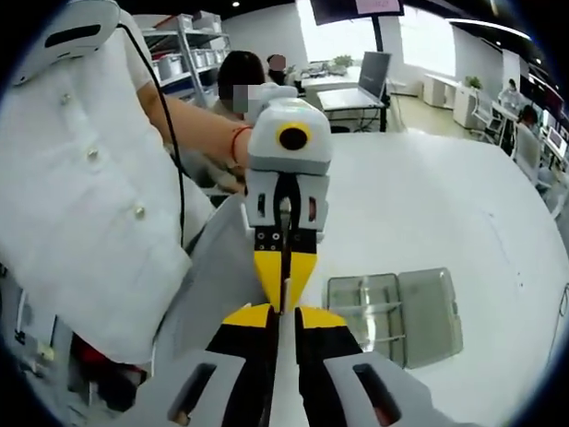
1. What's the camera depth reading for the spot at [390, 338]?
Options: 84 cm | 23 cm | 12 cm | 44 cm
23 cm
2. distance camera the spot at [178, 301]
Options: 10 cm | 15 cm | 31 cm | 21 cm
21 cm
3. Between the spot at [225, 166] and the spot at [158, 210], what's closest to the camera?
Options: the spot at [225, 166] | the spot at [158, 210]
the spot at [158, 210]
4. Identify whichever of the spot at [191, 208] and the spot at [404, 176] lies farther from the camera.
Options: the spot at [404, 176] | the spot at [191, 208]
the spot at [404, 176]
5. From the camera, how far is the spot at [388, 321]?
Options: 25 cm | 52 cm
25 cm
